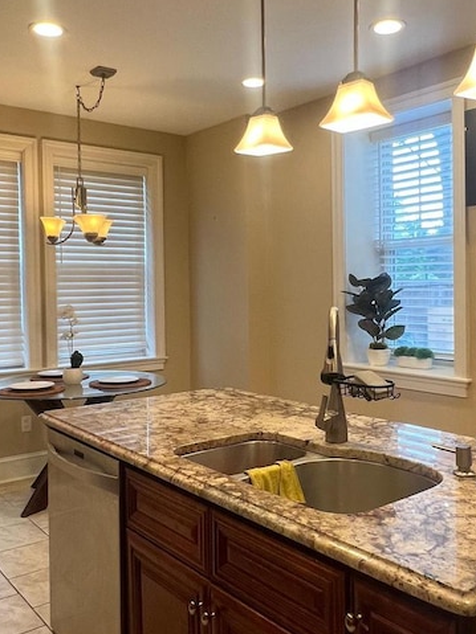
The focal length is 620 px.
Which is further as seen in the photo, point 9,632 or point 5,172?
point 5,172

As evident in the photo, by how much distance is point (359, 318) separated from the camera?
426 cm

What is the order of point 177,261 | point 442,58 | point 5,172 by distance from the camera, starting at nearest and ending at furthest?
point 442,58 → point 5,172 → point 177,261

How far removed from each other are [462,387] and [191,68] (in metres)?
2.45

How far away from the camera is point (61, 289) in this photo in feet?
15.8

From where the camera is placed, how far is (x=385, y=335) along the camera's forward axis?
3.96 metres

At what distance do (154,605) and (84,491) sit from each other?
497 mm

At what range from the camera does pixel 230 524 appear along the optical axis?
1.50 m

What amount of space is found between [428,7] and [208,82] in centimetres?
154

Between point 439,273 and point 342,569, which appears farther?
point 439,273

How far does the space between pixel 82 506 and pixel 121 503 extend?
29 cm

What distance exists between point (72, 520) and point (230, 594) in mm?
950

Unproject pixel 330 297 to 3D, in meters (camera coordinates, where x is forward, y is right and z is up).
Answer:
(4.30, 0.65, 0.14)

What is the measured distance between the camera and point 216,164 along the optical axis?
16.6 feet

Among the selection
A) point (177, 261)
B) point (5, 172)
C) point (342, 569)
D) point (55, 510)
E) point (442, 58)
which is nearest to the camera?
point (342, 569)

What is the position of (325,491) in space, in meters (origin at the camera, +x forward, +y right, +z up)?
(1.88, 0.27, -0.53)

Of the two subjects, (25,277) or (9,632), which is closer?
(9,632)

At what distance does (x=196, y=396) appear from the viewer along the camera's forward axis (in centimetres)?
277

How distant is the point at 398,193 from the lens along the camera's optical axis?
13.4ft

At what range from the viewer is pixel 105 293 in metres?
5.07

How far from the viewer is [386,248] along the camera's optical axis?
419 centimetres

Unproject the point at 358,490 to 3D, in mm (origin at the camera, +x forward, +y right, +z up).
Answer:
(1851, 360, -515)

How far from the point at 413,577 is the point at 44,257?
4.14 metres
